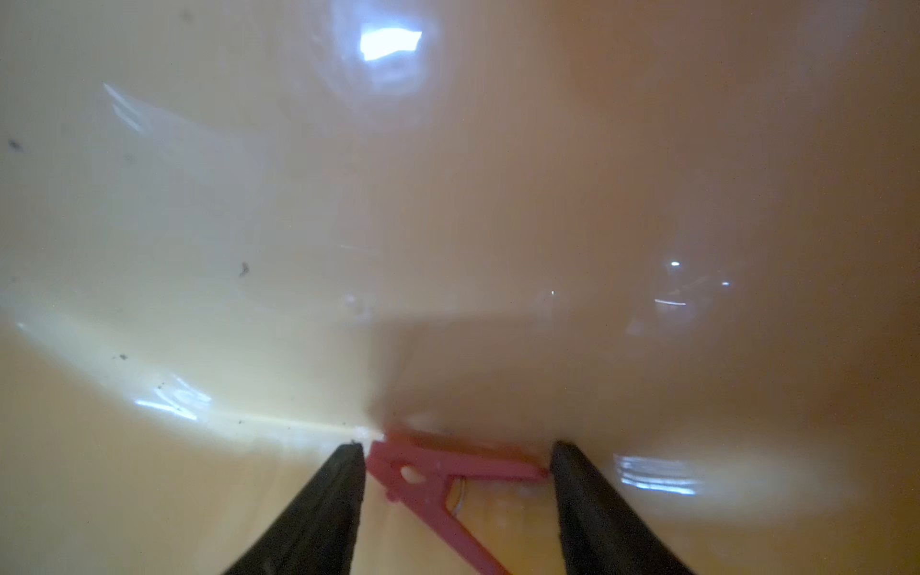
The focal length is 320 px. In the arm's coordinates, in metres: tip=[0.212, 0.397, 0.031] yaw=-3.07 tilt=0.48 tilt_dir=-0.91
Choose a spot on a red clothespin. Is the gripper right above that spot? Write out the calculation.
Red clothespin: at (442, 465)
Spot straight below the gripper: (462, 454)
Error right in the image: about -0.006 m
Error up in the image: about -0.005 m
Image right, in the arm's axes = (cos(yaw), sin(yaw)) = (cos(-3.07), sin(-3.07)) = (-0.997, -0.072)
Image up, in the arm's axes = (-sin(yaw), cos(yaw)) = (0.072, -0.997)
Move = error right * image right + error up * image up = -0.006 * (-0.997, -0.072) + (-0.005) * (0.072, -0.997) = (0.006, 0.005) m
Target = tip + move = (0.212, 0.397) + (0.006, 0.005) = (0.218, 0.402) m
Length of the move = sqrt(0.006^2 + 0.005^2) = 0.008 m
Lined up (within 0.02 m)? 0.008 < 0.02, so yes
